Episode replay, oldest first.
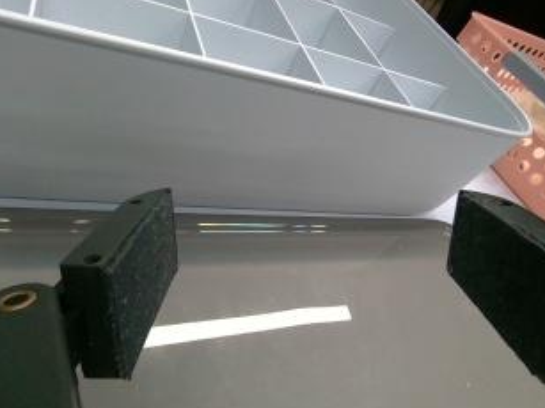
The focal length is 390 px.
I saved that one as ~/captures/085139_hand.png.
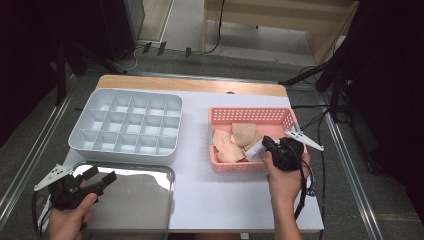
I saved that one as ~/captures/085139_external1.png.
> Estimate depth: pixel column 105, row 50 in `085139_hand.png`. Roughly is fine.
11 centimeters
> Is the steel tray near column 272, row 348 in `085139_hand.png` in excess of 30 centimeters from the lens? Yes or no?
no
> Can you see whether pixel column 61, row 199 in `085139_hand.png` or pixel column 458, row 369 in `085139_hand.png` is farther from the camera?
pixel column 458, row 369 in `085139_hand.png`
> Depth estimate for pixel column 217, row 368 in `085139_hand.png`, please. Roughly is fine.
14 centimeters
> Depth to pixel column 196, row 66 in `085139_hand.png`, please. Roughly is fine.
12 centimeters
